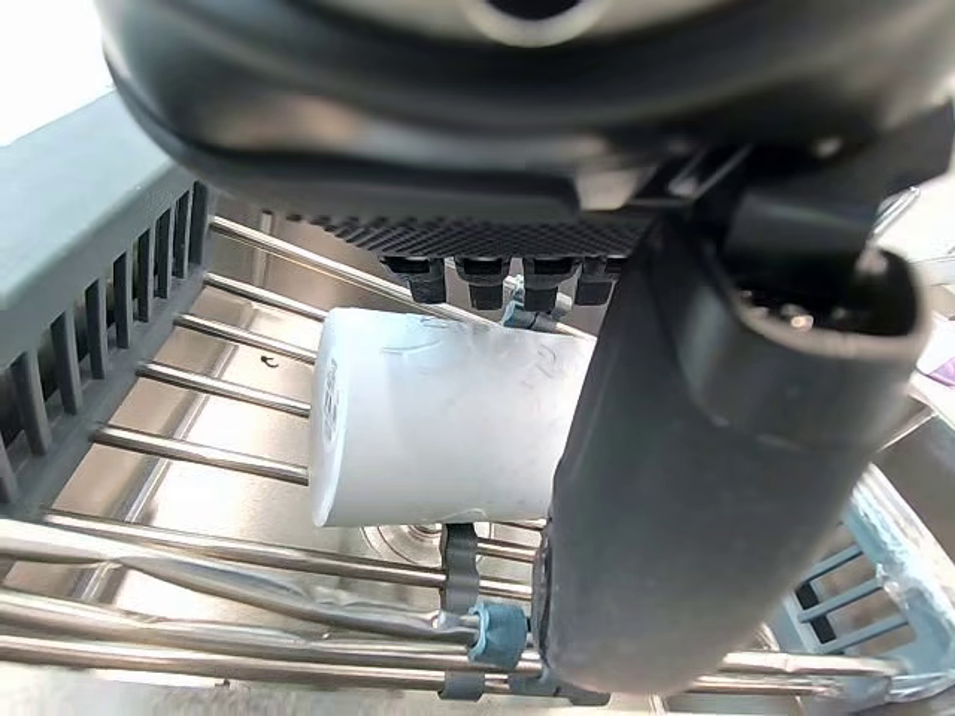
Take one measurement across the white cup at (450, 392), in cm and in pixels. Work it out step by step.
Actual span ≈ 6.4 cm
Edge pixels: (438, 522), (457, 321)
Span in pixels = √((457 − 438)² + (522 − 321)²) = 202 px
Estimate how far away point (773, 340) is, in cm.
4.3
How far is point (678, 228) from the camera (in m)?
0.051
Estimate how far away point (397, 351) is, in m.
0.130
